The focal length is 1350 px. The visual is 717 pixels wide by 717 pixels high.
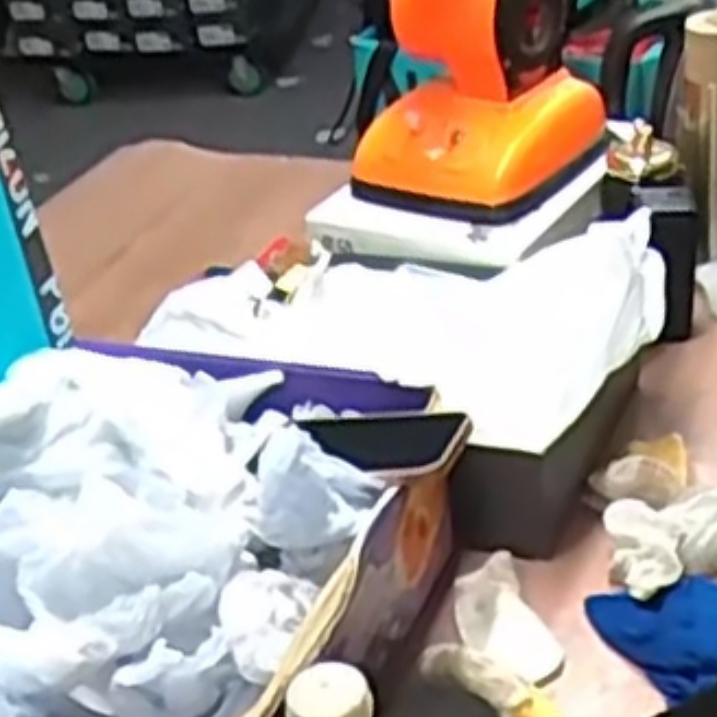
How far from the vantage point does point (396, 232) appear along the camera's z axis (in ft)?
3.916

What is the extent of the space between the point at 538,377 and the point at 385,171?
0.307m

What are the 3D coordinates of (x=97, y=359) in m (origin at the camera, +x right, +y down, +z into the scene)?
(-0.176, 0.002, 0.930)

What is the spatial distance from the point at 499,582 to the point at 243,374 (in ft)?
0.755

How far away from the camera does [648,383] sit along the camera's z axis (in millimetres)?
1149

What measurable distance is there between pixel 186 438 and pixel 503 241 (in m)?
0.365

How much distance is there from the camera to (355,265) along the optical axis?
3.792 feet

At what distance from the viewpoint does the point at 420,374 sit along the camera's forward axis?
102.6cm

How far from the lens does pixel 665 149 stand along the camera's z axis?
1.174 m

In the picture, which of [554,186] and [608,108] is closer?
[554,186]

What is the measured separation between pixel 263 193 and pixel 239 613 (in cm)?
80.3

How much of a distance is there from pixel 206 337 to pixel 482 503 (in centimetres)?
27.7

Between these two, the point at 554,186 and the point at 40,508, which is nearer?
the point at 40,508

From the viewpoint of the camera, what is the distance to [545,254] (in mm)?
1095

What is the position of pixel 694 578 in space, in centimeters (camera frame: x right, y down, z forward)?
(23.0, 15.0, 90.0)

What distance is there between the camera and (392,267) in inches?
46.18

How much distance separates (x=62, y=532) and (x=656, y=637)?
382 millimetres

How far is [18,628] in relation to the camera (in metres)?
0.743

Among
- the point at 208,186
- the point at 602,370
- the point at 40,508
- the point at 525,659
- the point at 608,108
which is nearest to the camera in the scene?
the point at 40,508

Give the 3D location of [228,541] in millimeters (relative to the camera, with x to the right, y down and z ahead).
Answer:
(-77, 109, 805)

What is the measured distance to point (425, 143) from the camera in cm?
117.8

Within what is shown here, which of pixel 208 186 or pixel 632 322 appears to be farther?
pixel 208 186

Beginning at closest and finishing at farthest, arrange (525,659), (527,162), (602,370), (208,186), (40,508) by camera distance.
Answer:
(40,508) < (525,659) < (602,370) < (527,162) < (208,186)
